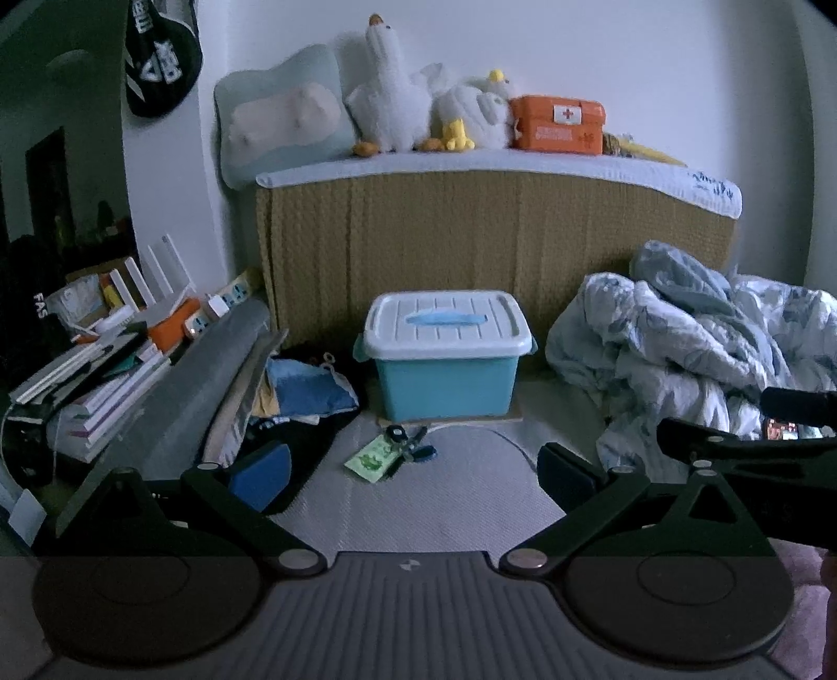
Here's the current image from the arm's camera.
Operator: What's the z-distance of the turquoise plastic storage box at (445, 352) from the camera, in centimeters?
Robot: Approx. 57.0 centimeters.
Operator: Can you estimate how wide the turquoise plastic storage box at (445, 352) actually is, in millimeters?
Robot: Approx. 239 millimeters.
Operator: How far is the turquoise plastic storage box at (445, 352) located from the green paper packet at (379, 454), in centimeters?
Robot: Approx. 18.8 centimeters.
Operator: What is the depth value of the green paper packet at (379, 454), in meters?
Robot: Approx. 0.593 meters.
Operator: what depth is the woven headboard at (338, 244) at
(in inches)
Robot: Approx. 29.6 inches.
